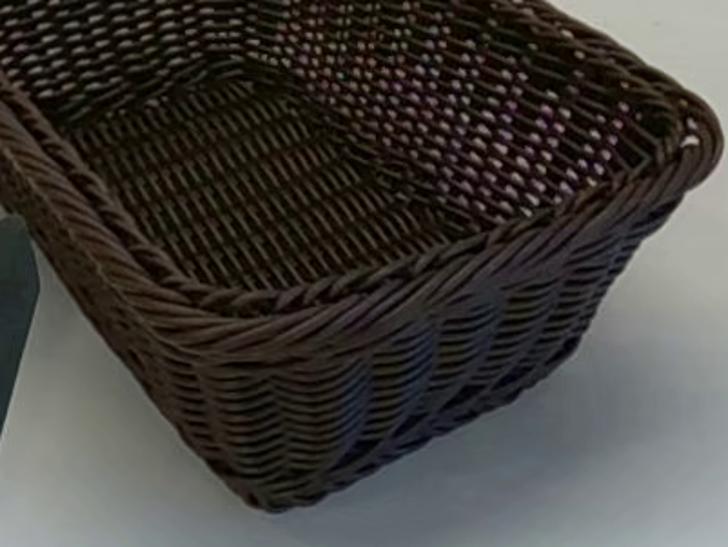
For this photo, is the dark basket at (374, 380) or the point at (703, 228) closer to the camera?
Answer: The dark basket at (374, 380).
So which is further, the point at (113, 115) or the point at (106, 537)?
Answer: The point at (113, 115).
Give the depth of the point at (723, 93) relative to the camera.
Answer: Approximately 0.550 m.
